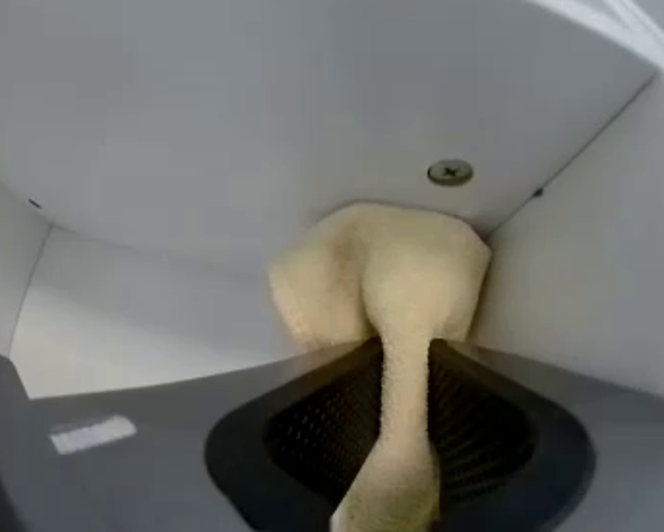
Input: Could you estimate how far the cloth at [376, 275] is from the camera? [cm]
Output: Around 11.3 cm.
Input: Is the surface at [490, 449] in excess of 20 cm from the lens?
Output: No.
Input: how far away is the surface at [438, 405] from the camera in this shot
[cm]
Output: It's 10.2 cm away.
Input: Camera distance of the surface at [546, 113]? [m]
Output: Looks like 0.053 m.
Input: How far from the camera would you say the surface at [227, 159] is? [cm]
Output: 10.1 cm or so.
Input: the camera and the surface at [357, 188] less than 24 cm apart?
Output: Yes.
